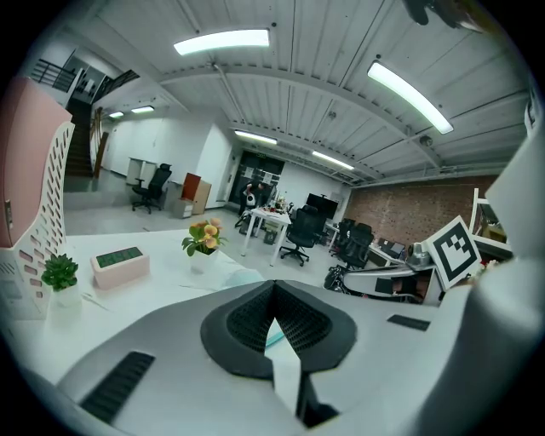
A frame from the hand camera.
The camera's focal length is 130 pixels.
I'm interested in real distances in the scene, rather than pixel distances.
- Kindly provide the distance between point [276, 289] and point [180, 246]. Tell me briefly.
- Around 0.4 m.
- The pouch at [242, 275] closer than 0.22 m to the lens?
- no
- Compared to point [180, 246], how much farther from the lens is point [339, 244]? Answer in a sentence.
- My estimate is 2.7 m.
- Depth of point [276, 289] from the viewer? Tell me briefly.
- Roughly 0.1 m from the viewpoint.
- From this vantage point, how far off is point [229, 163]? Tell me briefly.
- Close to 4.3 m.
- how far away is point [351, 173] from the camera in this shot
Tell me briefly.
- Maybe 3.8 m.
- How far away does point [299, 155] sit from the point where this was shot? Tell me briefly.
- 4.0 m, roughly.
- Estimate depth: point [196, 115]. Tell me briefly.
- About 2.5 m from the camera.
